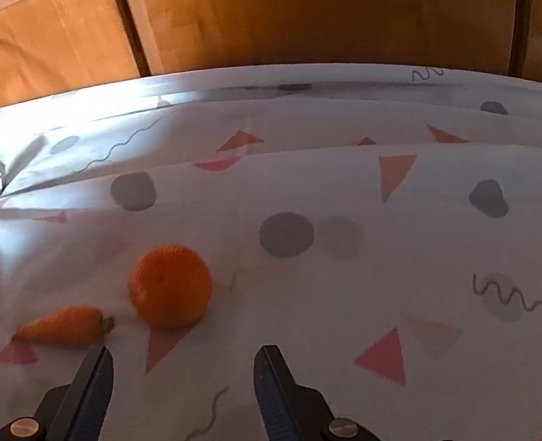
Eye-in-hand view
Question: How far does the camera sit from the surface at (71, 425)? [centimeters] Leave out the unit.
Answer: 6.6

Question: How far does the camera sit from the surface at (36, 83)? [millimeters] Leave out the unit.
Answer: 342

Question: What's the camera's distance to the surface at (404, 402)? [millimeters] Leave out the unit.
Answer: 143

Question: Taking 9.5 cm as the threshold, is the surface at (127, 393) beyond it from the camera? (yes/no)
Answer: yes

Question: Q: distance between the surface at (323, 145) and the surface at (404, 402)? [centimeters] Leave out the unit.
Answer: 18.4

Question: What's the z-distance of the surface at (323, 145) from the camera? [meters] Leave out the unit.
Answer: 0.274

